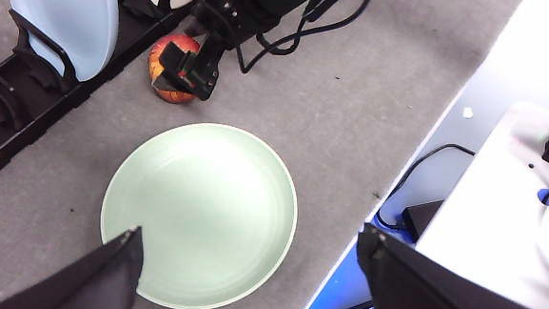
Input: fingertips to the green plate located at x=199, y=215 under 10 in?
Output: No
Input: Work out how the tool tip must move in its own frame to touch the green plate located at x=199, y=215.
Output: Left 2.2 in, then down 6.1 in, then forward 11.7 in
